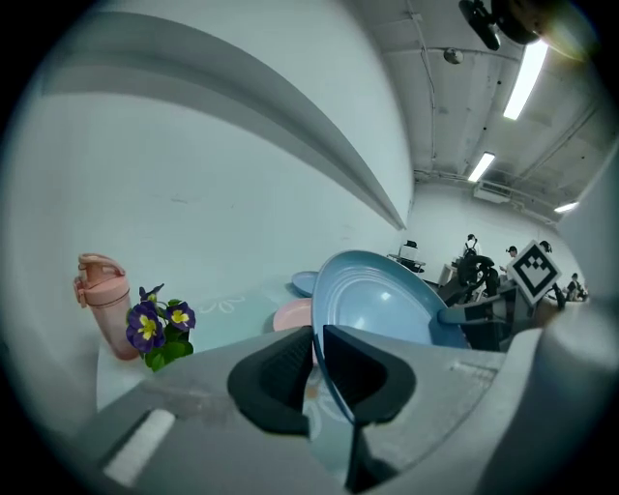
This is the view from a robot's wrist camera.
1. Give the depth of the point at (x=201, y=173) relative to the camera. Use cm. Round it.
35
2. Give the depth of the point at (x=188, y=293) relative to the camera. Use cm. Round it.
39
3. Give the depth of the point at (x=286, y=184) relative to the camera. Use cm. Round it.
61
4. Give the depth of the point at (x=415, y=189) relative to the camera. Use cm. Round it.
384
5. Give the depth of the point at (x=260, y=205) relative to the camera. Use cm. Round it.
55
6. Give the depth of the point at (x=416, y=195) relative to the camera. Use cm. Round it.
384
